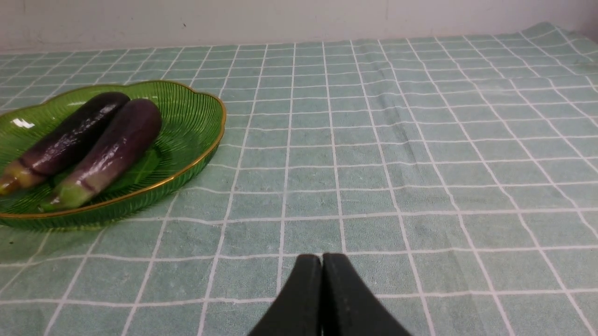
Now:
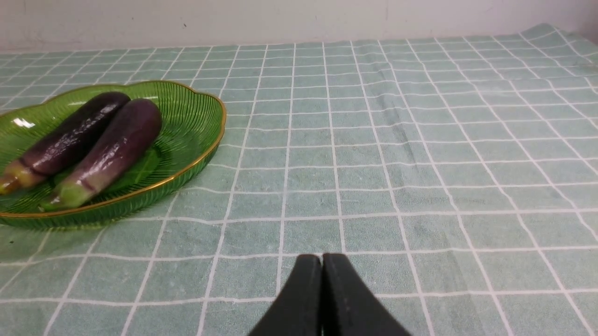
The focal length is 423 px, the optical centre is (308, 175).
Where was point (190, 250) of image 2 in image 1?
[190, 251]
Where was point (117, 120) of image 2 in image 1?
[117, 120]
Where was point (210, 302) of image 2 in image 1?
[210, 303]
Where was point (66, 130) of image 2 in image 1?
[65, 130]
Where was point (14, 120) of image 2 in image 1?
[13, 121]
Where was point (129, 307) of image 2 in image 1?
[129, 308]
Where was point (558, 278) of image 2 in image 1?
[559, 278]
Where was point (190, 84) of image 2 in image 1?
[190, 84]
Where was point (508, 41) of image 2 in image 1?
[508, 40]
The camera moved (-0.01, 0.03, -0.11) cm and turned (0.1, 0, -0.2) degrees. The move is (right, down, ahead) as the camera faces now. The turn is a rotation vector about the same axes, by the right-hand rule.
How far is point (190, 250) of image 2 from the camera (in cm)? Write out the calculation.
In image 1: (190, 251)
Lens distortion: small
Without the rotation = (190, 251) rotated by (-0.1, 0, 0.2) degrees = (190, 251)
Parallax in y = 251 − 250 = 1 px, too small to triangulate
Estimated depth ≈ 32.4 cm
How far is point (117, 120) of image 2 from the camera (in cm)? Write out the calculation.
In image 1: (117, 120)
Lens distortion: small
Without the rotation = (117, 120) rotated by (-0.1, 0, 0.2) degrees = (117, 120)
Parallax in x = 117 − 117 = 0 px, too small to triangulate
Estimated depth ≈ 41.6 cm
